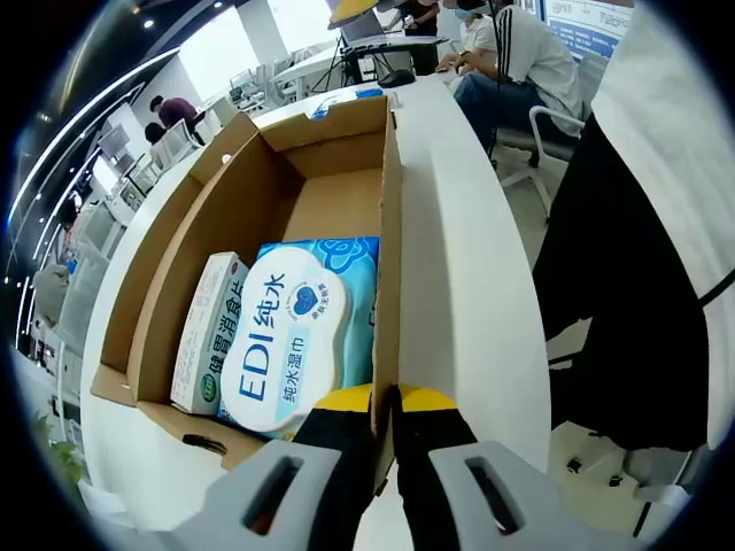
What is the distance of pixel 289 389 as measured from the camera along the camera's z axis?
0.350 ft

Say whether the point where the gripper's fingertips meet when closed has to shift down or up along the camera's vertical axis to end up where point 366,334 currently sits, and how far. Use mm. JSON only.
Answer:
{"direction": "up", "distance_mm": 22}

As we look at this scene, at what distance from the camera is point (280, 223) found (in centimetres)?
25.2

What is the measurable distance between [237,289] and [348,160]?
0.193 meters

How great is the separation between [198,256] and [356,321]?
5.52 inches

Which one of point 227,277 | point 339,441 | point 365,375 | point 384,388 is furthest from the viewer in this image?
point 227,277

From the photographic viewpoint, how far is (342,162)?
26.3 centimetres

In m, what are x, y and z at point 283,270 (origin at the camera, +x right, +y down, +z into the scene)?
(-0.059, -0.007, 0.140)

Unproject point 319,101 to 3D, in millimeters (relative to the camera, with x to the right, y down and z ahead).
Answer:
(-156, -463, 486)

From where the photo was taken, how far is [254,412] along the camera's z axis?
103mm

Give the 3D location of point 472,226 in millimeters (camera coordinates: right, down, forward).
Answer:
(84, -50, 207)

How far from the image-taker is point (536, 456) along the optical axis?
0.357 ft

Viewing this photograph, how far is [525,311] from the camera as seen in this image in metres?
0.162

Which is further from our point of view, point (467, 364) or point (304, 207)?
point (304, 207)

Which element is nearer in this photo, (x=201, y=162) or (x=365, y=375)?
(x=365, y=375)

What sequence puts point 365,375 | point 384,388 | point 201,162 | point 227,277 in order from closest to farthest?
point 384,388 < point 365,375 < point 227,277 < point 201,162

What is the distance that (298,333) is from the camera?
0.119m

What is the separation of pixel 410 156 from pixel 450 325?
0.216 m

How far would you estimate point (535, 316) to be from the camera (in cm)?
15.8

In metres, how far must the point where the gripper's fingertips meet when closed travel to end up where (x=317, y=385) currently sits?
0.033

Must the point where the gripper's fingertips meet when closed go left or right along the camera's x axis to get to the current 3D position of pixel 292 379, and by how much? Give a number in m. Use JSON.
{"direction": "left", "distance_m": 0.041}

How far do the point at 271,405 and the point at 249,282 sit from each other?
0.255 ft

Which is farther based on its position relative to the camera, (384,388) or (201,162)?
(201,162)

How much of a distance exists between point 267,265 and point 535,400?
0.668 feet

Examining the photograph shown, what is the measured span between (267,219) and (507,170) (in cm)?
150.7

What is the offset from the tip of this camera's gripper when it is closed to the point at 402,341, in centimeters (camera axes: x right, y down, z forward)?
(1.8, -0.8, 4.6)

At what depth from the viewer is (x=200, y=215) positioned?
15.4cm
